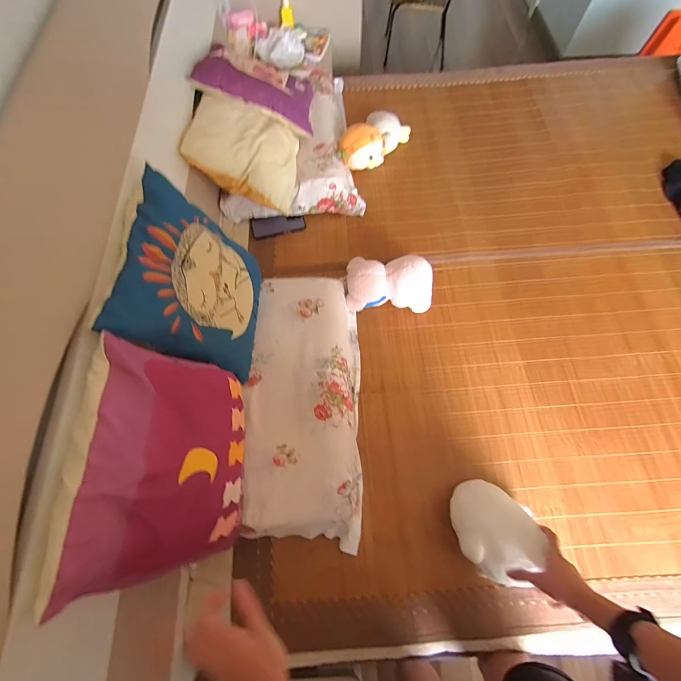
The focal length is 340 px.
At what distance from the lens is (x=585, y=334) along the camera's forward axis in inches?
33.92

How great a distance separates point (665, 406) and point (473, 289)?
0.522 meters

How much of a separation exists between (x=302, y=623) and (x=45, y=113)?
3.131 feet

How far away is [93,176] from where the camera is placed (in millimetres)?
520

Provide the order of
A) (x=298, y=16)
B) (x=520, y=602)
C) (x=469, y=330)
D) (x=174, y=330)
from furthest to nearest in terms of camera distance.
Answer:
(x=298, y=16), (x=469, y=330), (x=520, y=602), (x=174, y=330)

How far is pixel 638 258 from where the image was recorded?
93.1 centimetres

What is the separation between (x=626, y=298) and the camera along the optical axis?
92.4 cm

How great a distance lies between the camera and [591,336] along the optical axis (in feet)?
2.810

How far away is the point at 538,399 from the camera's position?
0.830 metres

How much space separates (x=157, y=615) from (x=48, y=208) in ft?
2.234

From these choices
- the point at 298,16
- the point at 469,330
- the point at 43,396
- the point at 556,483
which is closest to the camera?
the point at 43,396

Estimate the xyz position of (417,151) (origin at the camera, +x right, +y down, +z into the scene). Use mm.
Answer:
(272, -672, 1192)

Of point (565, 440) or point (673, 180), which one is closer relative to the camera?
point (565, 440)

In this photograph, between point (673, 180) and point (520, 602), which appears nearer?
point (520, 602)

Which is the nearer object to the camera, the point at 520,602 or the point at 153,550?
the point at 153,550

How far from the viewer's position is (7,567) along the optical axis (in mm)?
384

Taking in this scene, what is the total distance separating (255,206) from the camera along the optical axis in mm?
1016

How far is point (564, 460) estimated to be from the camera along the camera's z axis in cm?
77.5

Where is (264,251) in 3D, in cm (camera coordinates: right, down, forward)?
(-22.8, -26.7, 101.3)

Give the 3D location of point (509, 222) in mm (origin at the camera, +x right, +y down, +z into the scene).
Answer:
(522, -363, 1034)

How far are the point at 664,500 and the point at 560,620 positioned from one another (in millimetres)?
338

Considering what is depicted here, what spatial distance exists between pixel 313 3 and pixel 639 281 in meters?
1.770

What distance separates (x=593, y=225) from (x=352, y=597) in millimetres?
1230
